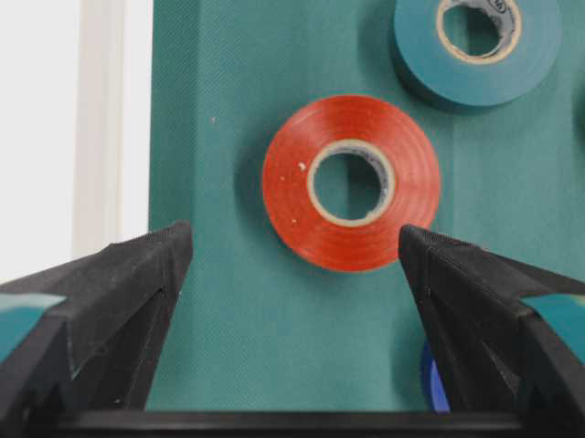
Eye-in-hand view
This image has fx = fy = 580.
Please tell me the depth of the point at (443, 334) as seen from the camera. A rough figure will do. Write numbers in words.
thirteen centimetres

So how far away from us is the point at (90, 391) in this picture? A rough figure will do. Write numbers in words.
twelve centimetres

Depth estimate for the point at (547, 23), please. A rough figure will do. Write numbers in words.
twenty-five centimetres

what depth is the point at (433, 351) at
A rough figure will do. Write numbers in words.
fourteen centimetres

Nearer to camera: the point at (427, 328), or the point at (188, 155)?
the point at (427, 328)

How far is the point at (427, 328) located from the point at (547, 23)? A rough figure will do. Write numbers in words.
seventeen centimetres

